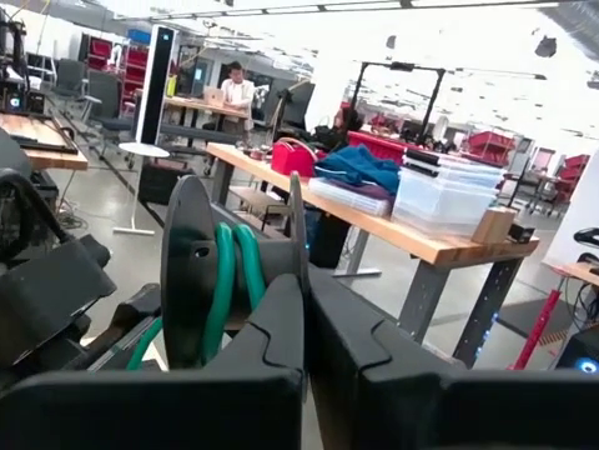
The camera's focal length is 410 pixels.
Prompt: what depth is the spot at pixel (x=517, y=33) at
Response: About 5.11 m from the camera.

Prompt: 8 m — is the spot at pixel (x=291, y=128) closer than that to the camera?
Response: Yep

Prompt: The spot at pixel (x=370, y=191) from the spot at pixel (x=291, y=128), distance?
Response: Approximately 2.79 m.

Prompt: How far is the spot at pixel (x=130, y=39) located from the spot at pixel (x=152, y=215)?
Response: Looks like 3.11 m.

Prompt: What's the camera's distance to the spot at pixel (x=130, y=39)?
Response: It's about 5.34 m away.

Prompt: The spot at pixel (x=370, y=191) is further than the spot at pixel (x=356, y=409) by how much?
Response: Something like 1.27 m.

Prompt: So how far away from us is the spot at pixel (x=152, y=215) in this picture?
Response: 3.73 m from the camera.

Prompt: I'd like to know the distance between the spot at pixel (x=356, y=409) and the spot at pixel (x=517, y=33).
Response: Around 6.15 m, point to point.

